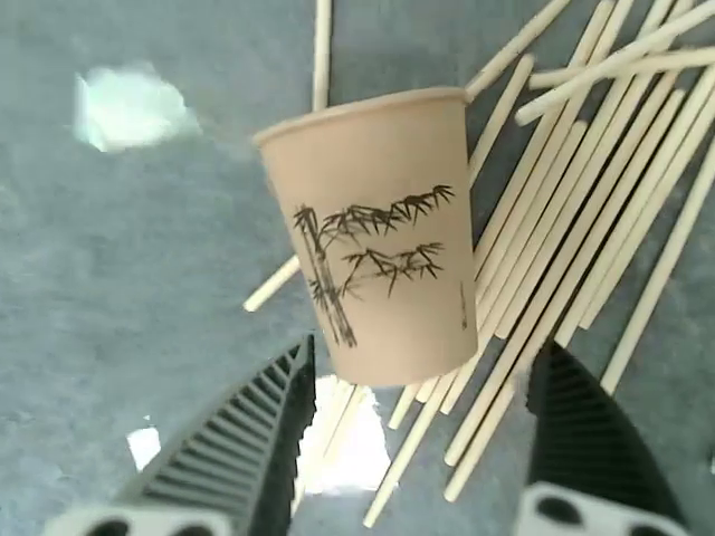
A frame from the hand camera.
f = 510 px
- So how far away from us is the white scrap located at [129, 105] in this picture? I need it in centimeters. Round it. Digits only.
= 18
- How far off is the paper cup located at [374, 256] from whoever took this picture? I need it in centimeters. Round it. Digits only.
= 13
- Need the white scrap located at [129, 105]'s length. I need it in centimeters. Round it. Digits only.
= 4
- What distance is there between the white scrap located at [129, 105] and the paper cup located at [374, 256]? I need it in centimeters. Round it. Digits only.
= 11
